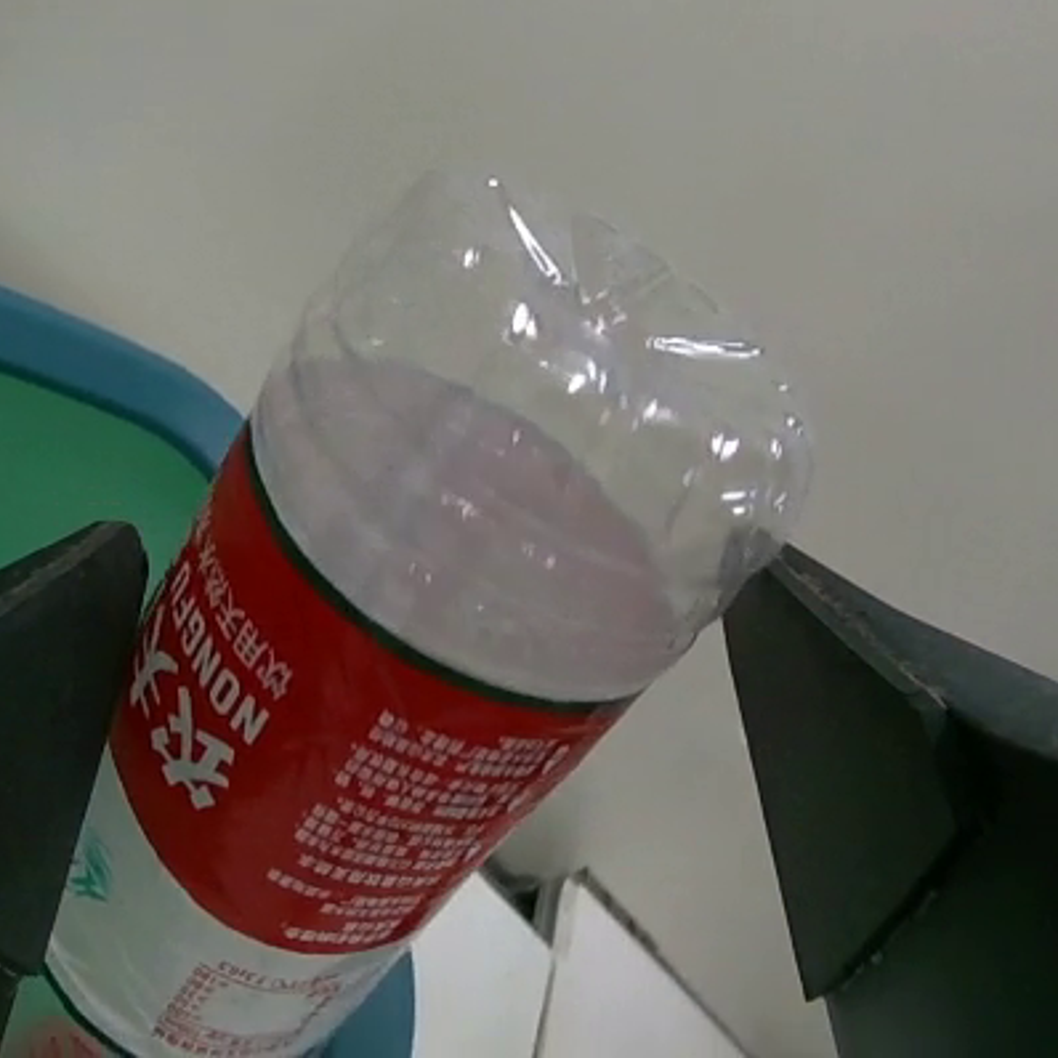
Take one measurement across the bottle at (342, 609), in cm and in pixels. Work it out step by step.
Actual size ≈ 5.4 cm
Opposite edges: (214, 491), (544, 796)
Size in the image = √((544 - 214)² + (796 - 491)²) = 449 px
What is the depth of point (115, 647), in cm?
14.0
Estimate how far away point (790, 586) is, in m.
0.118
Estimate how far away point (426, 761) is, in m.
0.115
